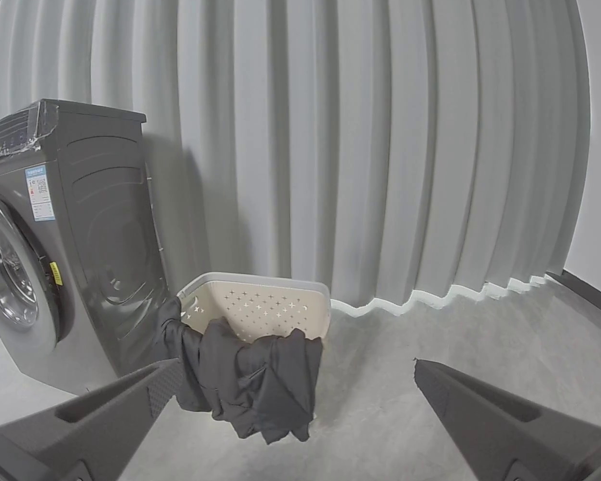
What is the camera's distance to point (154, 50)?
2.260ft

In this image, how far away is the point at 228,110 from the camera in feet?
2.808

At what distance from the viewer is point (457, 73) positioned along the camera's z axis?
2.667ft

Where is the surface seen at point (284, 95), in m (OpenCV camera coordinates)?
(-0.055, -0.530, 0.838)

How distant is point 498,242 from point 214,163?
139.4 centimetres

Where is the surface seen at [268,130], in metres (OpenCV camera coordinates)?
(-0.110, -0.381, 0.820)

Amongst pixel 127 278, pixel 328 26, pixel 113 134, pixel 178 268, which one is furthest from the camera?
pixel 178 268

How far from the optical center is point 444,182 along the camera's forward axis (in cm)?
99.1

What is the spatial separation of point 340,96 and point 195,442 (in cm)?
122.0

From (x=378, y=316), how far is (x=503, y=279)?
30.69 inches

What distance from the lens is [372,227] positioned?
99.3 cm

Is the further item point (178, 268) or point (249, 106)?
point (178, 268)

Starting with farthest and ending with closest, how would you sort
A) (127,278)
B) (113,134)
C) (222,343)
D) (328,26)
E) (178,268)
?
(178,268) → (328,26) → (127,278) → (113,134) → (222,343)

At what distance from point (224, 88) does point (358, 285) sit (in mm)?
960

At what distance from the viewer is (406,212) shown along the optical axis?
98.5 cm

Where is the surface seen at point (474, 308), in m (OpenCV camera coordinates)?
(0.866, 0.336, 1.079)

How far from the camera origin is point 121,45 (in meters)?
0.681

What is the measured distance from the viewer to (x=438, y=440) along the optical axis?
519 mm

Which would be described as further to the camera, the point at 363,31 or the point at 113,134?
the point at 363,31

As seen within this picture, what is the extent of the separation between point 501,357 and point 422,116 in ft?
3.195

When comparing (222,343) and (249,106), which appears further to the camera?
(249,106)

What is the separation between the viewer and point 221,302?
2.439 ft

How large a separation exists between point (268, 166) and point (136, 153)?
0.442 m
